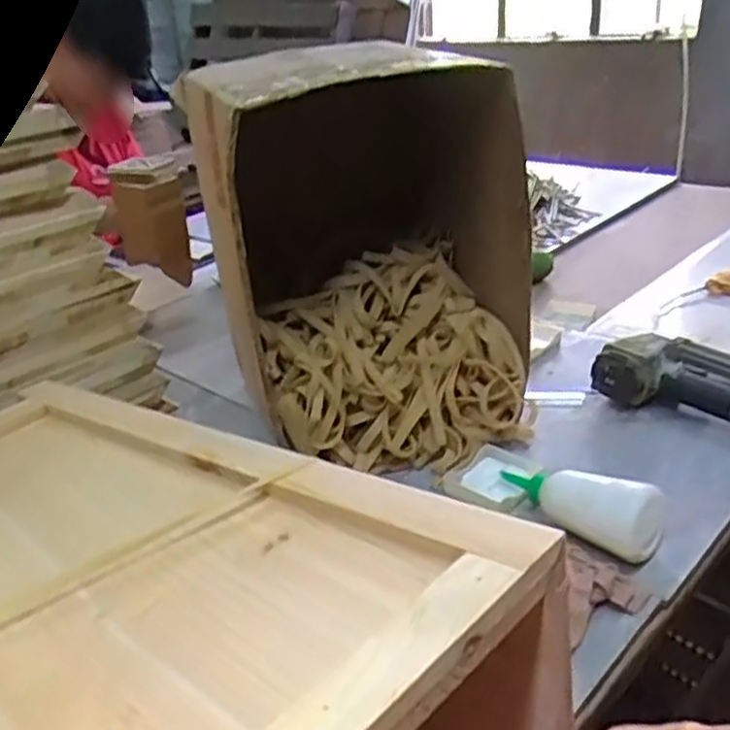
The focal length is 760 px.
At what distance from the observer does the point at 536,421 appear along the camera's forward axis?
0.822 meters

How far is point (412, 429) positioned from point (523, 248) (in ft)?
0.693

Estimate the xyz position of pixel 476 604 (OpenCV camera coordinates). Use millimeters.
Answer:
(41, 88, 281)

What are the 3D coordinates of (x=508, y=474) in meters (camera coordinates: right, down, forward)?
(0.138, 0.105, 0.734)

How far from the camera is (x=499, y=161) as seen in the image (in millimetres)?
692

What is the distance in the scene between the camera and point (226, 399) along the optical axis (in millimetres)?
964

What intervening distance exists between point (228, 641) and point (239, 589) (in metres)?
0.031

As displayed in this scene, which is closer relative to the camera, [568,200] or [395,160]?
[395,160]

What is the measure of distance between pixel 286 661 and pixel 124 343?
0.491 meters

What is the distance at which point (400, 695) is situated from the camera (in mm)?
246

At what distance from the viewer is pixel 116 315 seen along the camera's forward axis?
705 millimetres

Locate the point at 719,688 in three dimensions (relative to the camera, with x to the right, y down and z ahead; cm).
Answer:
(51.7, 47.1, 110.8)

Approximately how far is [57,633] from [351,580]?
127 millimetres

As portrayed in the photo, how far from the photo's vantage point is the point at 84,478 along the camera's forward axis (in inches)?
17.77

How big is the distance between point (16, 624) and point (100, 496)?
103 millimetres

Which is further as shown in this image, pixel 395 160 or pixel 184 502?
pixel 395 160

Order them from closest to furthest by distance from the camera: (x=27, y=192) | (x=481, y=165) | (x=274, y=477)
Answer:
(x=274, y=477), (x=27, y=192), (x=481, y=165)

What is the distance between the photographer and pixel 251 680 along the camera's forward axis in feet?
0.913

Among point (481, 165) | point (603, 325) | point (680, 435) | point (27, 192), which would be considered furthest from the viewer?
point (603, 325)

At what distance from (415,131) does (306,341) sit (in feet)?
0.783

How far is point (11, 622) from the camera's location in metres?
0.337

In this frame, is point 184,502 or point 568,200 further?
point 568,200

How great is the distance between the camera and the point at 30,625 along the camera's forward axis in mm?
332
